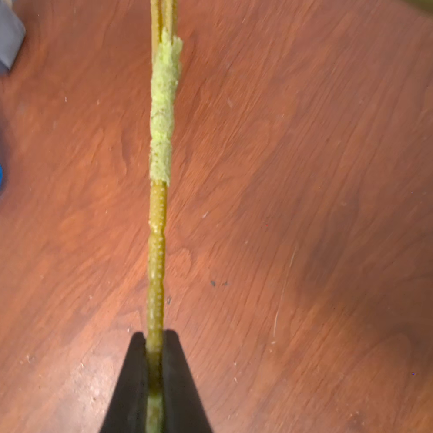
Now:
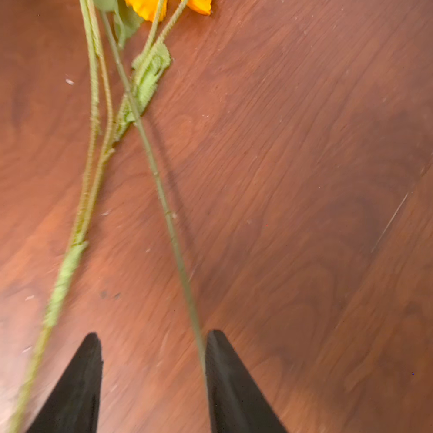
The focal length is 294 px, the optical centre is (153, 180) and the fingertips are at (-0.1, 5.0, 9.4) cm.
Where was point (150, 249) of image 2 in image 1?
[248, 240]
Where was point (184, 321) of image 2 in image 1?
[292, 303]
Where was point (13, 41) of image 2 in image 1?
[115, 98]
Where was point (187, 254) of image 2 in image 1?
[284, 242]
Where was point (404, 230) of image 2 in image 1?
out of view
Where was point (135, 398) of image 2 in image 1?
[255, 373]
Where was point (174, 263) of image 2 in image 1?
[273, 251]
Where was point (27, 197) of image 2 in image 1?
[142, 212]
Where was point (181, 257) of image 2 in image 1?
[278, 245]
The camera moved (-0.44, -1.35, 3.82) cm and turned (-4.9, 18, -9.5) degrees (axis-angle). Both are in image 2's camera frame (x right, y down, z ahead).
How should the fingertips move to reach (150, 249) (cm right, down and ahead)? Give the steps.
In image 1: (248, 240)
Lens distortion: small
Corrected for the turn = (248, 240) rotated by (4.9, -18, 9.5) degrees = (144, 219)
Shift in y = 219 - 249 = -30 px
Pixels from centre = 219 - 180 = 39 px
Depth = (focal length * move down - pixels from centre * move ahead) / shift = (294 * (-1.35) - 39 * 3.82) / (-30) = (-396.9 - 148.98) / (-30) = -545.88 / (-30) = 18.2 cm
Right of the camera ≈ -0.2 cm
Down from the camera ≈ 4.0 cm
Offset = (right, down, depth) - fingertips = (-0.2, 4.0, 18.2) - (-0.1, 5.0, 9.4) = (-0.1, -1.0, 8.8) cm
Between the fingers? no
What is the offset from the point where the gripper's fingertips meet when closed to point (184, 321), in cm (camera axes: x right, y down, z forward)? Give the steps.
In image 1: (292, 303)
Lens distortion: small
Corrected for the turn = (292, 303) rotated by (4.9, -18, 9.5) degrees = (171, 278)
Shift in y = 278 - 321 = -43 px
Pixels from centre = 278 - 180 = 98 px
Depth = (focal length * move down - pixels from centre * move ahead) / shift = (294 * (-1.35) - 98 * 3.82) / (-43) = (-396.9 - 374.36) / (-43) = -771.26 / (-43) = 17.9 cm
Right of the camera ≈ 1.9 cm
Down from the camera ≈ 8.1 cm
Offset = (right, down, depth) - fingertips = (1.9, 8.1, 17.9) - (-0.1, 5.0, 9.4) = (2.0, 3.1, 8.5) cm
Between the fingers? no
